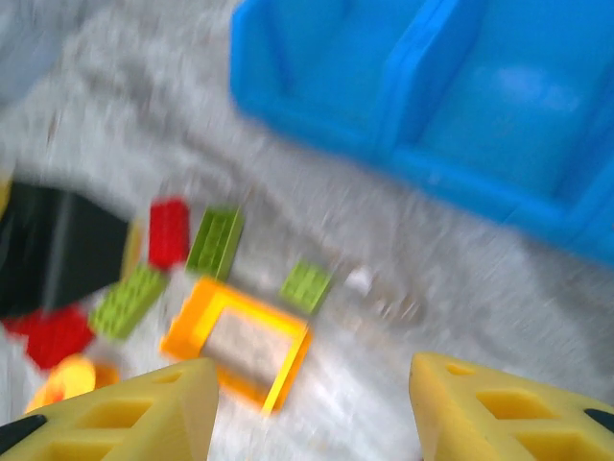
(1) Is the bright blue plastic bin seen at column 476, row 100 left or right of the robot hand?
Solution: right
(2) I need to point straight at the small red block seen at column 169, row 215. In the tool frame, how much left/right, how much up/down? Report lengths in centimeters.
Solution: 12.8 centimeters to the left / 6.2 centimeters down
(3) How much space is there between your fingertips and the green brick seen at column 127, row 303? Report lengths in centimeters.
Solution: around 26.9 centimeters
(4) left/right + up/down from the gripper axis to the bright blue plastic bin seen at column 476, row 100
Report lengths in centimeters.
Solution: 16.6 centimeters to the right / 3.2 centimeters up
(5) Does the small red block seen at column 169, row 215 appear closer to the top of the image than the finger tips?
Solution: yes
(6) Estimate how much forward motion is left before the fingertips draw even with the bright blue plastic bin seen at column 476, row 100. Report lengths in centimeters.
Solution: around 31.6 centimeters
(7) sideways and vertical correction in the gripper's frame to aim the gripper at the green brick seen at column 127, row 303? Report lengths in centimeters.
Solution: 15.2 centimeters to the left / 11.6 centimeters down
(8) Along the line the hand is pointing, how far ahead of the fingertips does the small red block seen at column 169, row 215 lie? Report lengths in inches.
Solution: around 9.8 inches
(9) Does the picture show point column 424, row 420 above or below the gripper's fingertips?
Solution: below
